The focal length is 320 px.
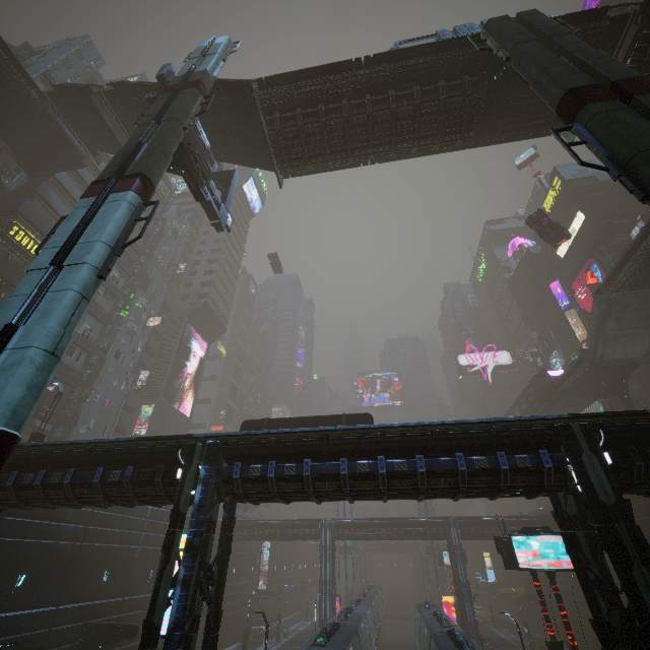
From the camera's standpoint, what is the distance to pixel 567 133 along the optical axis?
19906 millimetres

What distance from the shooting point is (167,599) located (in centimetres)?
1045

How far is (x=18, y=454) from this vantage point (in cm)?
1399

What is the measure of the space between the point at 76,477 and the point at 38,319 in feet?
28.8

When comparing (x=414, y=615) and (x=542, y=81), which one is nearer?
(x=542, y=81)

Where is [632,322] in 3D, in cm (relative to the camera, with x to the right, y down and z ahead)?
(2704, -22, 2861)

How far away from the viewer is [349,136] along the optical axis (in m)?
18.8

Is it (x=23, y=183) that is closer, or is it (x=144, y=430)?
(x=23, y=183)

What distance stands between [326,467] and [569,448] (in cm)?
822

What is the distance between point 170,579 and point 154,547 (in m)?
22.3

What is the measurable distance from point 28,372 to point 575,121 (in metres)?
15.1

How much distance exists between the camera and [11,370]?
272 inches

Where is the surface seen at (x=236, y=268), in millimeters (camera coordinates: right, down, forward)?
(-19670, -12477, 71938)

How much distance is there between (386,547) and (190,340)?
212 feet

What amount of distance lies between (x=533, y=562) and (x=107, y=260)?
72.7 feet

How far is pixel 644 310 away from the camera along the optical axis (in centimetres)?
2811

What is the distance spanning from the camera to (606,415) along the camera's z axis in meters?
10.8

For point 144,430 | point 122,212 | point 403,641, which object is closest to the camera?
point 122,212

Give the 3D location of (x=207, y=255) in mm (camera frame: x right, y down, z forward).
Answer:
(-23348, -13847, 64688)

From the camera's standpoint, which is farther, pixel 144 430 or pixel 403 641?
pixel 144 430

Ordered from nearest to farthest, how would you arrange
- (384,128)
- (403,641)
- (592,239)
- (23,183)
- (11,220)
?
1. (384,128)
2. (11,220)
3. (23,183)
4. (592,239)
5. (403,641)

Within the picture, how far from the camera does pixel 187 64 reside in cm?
1905

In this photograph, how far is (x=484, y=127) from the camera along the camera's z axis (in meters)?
19.4
